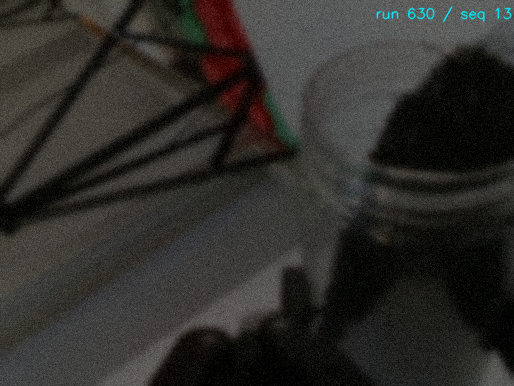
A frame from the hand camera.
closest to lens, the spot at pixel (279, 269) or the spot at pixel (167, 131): the spot at pixel (279, 269)
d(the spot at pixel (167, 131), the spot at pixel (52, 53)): 1315 mm
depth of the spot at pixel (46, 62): 2565 mm
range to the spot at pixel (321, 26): 584 mm
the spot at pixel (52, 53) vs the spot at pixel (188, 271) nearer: the spot at pixel (188, 271)
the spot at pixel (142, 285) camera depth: 1064 mm
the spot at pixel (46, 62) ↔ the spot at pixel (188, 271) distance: 1826 mm
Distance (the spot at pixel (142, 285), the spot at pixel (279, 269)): 261 mm
